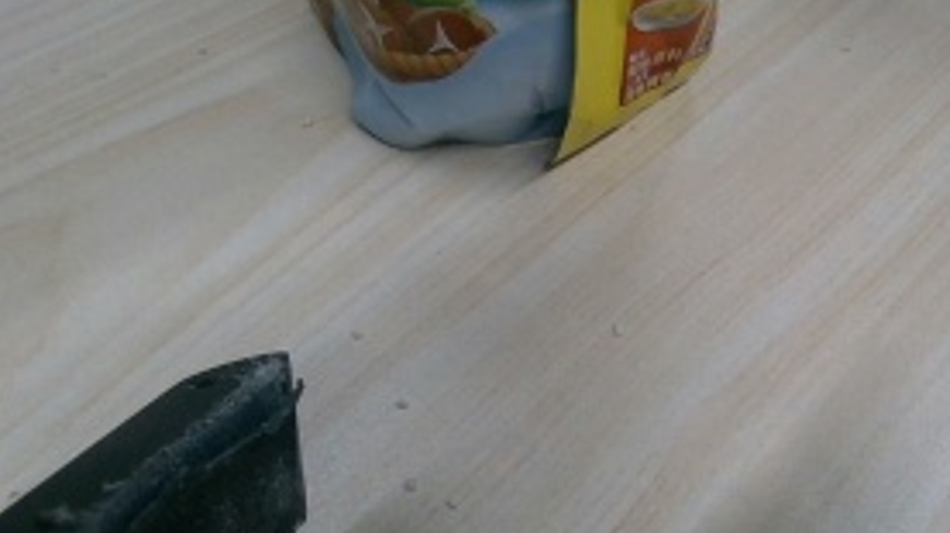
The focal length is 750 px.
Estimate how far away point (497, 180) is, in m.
0.148
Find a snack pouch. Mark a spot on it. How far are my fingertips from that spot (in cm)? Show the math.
Where the fingertips would meet: pixel (652, 383), depth ~ 11.4 cm
Snack pouch: pixel (459, 15), depth ~ 11.4 cm
Forward = object depth - fingertip depth = 11.4 - 11.4 = 0.0 cm
Right of the fingertips ~ -2.9 cm
Down from the fingertips ~ -5.6 cm
Distance = sqrt(forward**2 + right**2 + down**2) = sqrt(0.0**2 + (-2.9)**2 + (-5.6)**2) = 6.3 cm
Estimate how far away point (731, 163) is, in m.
0.158
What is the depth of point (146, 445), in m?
0.065
